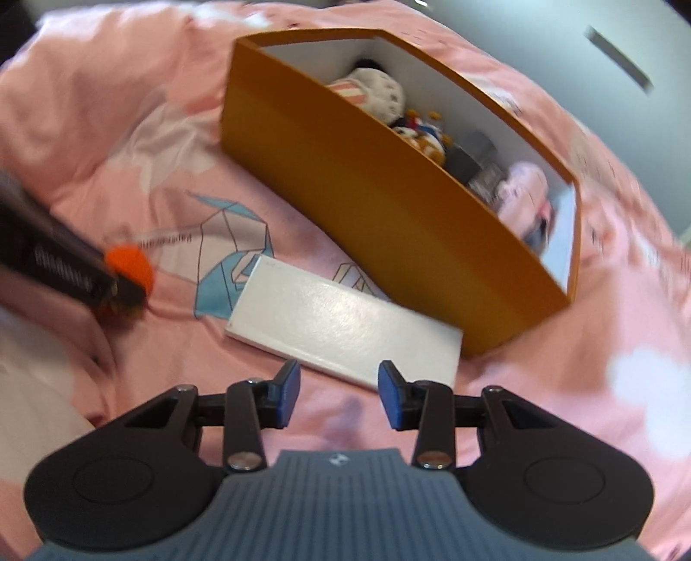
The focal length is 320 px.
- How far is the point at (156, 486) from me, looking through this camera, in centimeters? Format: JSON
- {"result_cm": 4.4}
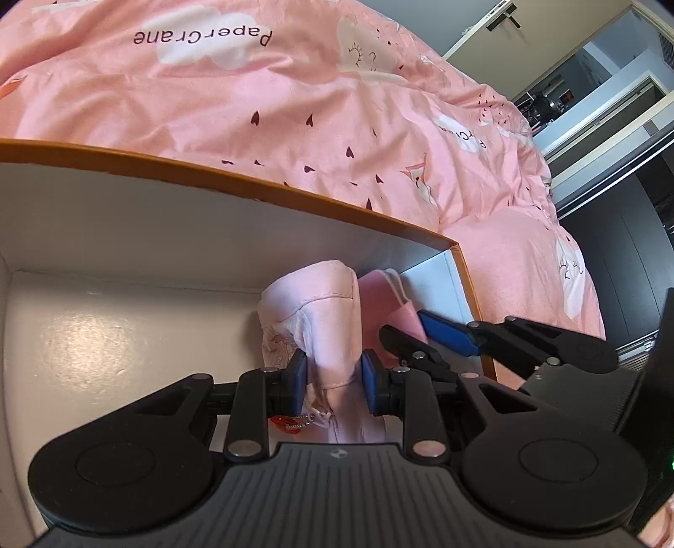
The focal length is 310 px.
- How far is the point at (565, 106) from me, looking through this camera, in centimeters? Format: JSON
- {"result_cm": 316.5}
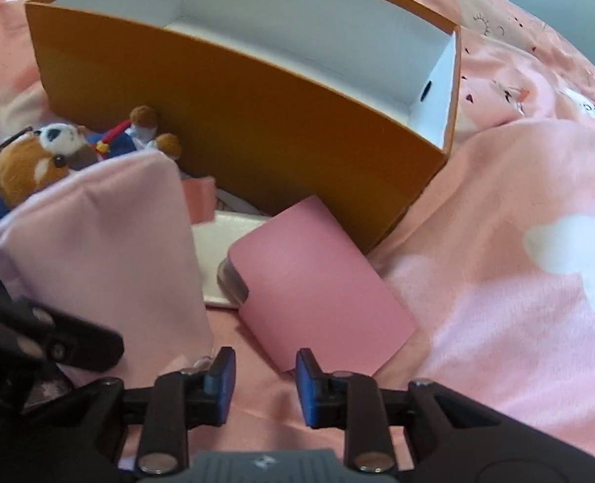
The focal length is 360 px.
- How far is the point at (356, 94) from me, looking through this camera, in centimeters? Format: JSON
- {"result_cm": 36.8}
